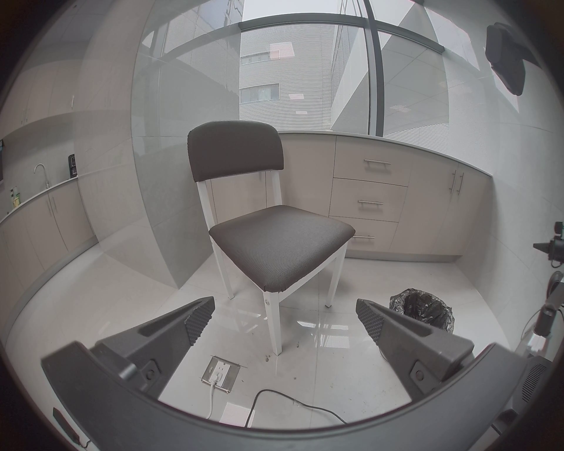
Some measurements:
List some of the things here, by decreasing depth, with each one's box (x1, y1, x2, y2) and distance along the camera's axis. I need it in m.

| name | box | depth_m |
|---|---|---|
| beige drawer cabinet | [331, 217, 397, 252] | 0.874 |
| beige drawer cabinet | [266, 134, 335, 216] | 0.804 |
| beige drawer cabinet | [330, 178, 407, 222] | 0.801 |
| beige drawer cabinet | [334, 137, 413, 186] | 0.703 |
| brown chair | [188, 121, 355, 355] | 0.379 |

